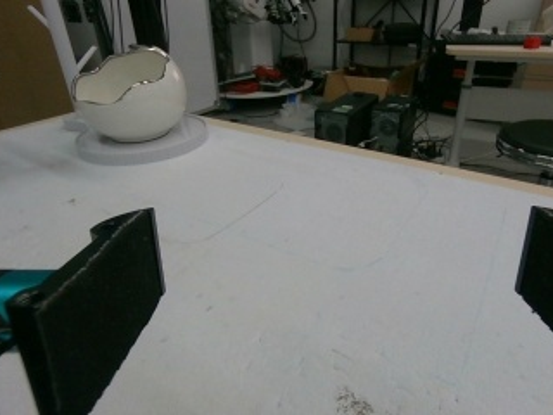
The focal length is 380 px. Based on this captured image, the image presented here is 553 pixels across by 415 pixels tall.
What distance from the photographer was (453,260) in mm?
269

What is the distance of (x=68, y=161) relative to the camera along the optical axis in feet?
1.552

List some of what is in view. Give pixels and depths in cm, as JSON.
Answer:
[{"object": "white egg-shaped bowl", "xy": [128, 94], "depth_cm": 42.3}]

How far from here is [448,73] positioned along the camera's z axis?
8.207 ft

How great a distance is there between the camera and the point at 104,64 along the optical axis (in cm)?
50.9

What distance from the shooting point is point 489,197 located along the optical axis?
1.126 feet

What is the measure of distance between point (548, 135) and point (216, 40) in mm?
2461

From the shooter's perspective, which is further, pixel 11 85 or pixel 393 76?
pixel 393 76

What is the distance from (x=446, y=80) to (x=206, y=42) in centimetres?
166.1

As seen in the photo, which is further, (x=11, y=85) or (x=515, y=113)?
(x=515, y=113)

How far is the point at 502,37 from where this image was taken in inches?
49.83

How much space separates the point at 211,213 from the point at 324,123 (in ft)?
4.483

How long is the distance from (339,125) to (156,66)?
3.878 feet

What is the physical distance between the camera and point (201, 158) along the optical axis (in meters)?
0.465

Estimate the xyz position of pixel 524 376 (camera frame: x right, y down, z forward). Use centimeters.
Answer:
(12.8, 8.7, 18.5)

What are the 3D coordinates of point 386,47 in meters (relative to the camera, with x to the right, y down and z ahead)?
(0.866, -1.260, 2.900)

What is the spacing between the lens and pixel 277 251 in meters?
0.291

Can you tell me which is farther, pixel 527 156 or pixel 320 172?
pixel 527 156
